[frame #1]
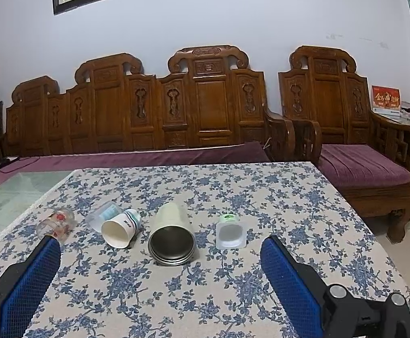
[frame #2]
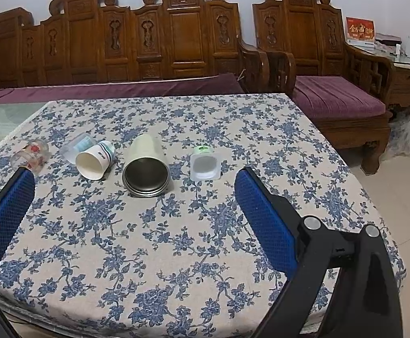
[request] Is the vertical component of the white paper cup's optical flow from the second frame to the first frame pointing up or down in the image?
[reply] down
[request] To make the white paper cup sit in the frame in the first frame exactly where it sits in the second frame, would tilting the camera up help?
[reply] no
